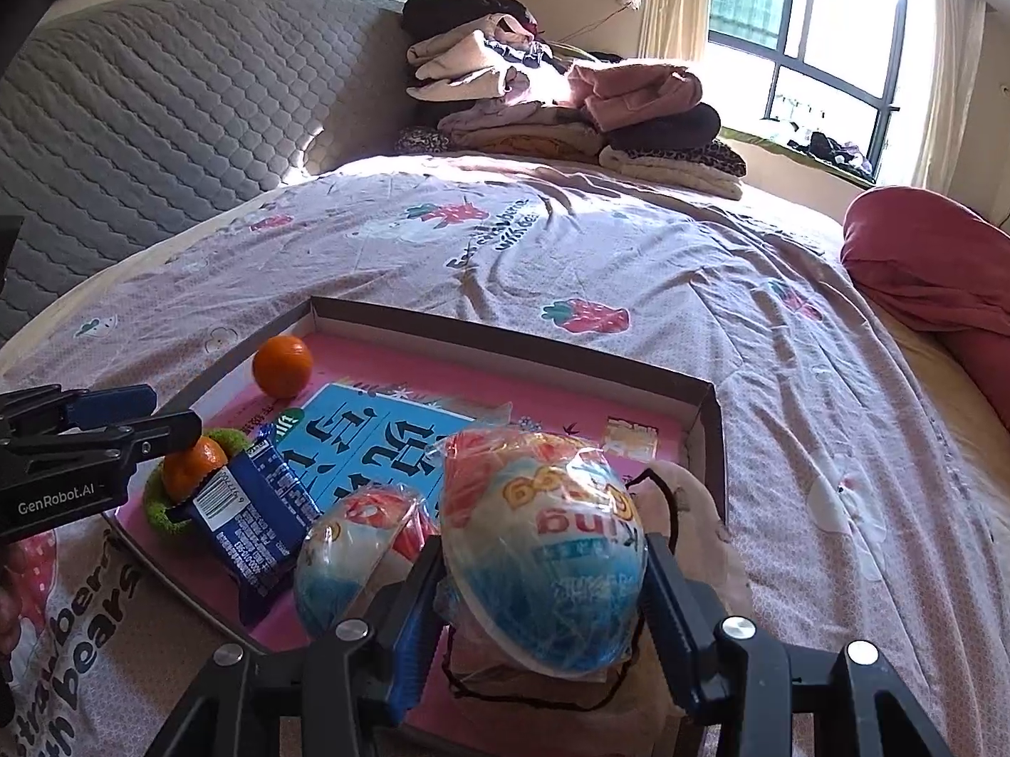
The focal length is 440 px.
Which object has the greater depth, the blue packet near (253,507) or the large plastic-wrapped toy egg near (543,533)?
Answer:
the blue packet
How broad is the large plastic-wrapped toy egg near (543,533)?
Answer:
about 46 mm
Kindly provide the distance between the large plastic-wrapped toy egg near (543,533) and the blue packet near (253,507).
Answer:
about 129 mm
